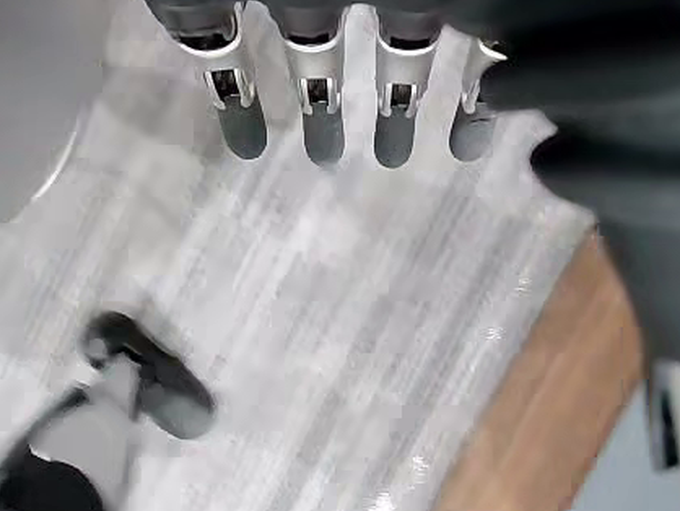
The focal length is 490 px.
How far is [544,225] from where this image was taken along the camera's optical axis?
64.6cm

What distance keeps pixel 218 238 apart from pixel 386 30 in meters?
0.499

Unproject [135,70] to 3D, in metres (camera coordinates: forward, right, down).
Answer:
(0.547, -0.225, -0.205)

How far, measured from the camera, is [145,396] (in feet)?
1.927

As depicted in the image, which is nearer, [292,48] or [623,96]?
[623,96]

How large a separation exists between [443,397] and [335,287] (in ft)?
0.703

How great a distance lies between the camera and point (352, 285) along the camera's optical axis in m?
0.629

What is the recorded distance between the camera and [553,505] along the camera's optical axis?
1.883ft

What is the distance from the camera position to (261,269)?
24.03 inches

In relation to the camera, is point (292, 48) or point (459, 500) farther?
point (459, 500)

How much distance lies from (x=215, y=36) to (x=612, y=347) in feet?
2.064

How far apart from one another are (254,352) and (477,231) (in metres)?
0.324

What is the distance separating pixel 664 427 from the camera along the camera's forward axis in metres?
0.069

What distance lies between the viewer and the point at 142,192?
22.71 inches

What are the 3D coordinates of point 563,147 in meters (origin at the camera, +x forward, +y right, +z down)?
(0.062, 0.029, -0.014)

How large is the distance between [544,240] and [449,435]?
11.56 inches

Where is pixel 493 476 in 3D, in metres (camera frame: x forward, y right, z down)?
(0.686, 0.212, 0.301)

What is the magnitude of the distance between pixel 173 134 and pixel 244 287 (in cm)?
19.8

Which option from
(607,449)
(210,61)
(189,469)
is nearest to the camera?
(210,61)

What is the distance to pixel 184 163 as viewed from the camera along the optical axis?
576 millimetres

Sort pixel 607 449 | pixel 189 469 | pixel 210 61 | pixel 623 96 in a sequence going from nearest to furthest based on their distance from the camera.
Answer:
pixel 623 96 < pixel 210 61 < pixel 607 449 < pixel 189 469

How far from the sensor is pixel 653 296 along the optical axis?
0.197 ft
